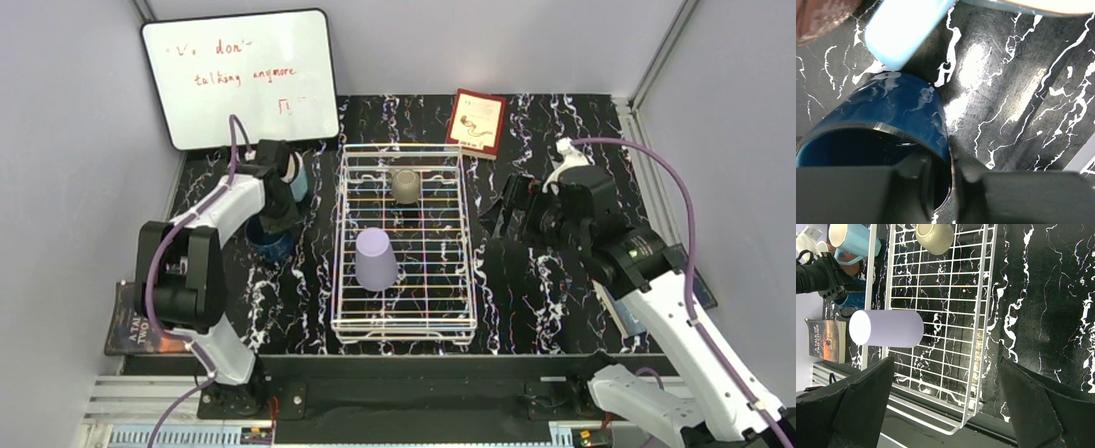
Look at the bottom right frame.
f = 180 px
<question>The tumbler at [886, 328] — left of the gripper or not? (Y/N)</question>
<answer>Y.</answer>
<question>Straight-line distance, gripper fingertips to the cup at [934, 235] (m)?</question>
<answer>About 0.277m.</answer>
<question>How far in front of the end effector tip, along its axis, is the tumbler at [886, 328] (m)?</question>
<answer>About 0.141m.</answer>
